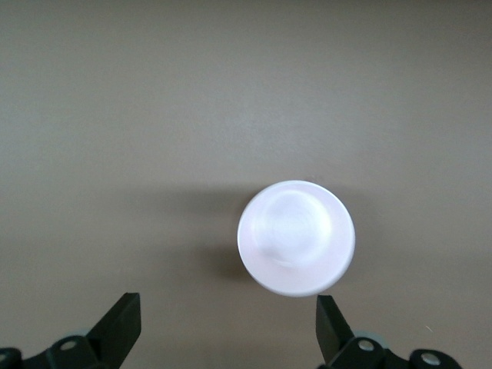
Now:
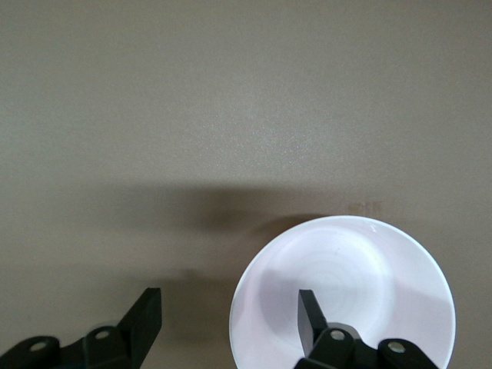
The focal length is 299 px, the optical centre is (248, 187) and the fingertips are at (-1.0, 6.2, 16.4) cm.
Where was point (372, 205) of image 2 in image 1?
[318, 177]
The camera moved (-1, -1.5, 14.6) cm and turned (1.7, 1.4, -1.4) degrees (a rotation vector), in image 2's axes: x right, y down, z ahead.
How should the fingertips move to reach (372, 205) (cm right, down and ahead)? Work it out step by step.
In image 1: (318, 177)
Lens distortion: small
Without the rotation = (318, 177) rotated by (-1.7, -1.4, 1.4) degrees = (310, 188)
Disparity in x = 310 − 372 = -62 px
Pixels from centre = 310 − 248 = 62 px
Depth = (focal length × move right − pixels from centre × move ahead) / disparity = (299 × (-1) − 62 × 14.6) / (-62) = (-299 − 905.2) / (-62) = -1204.2 / (-62) = 19.4 cm
Right of the camera = (x − centre x) × depth / focal length = (372 − 248) × 19.4 / 299 = 8.0 cm
Down from the camera = (y − centre y) × depth / focal length = (205 − 187) × 19.4 / 299 = 1.2 cm
From the fingertips = (right, down, depth) − fingertips = (8.0, 1.2, 19.4) − (-1.0, 6.2, 16.4) = (9.0, -5.0, 3.0) cm
Would closing now pinch that exact spot? no
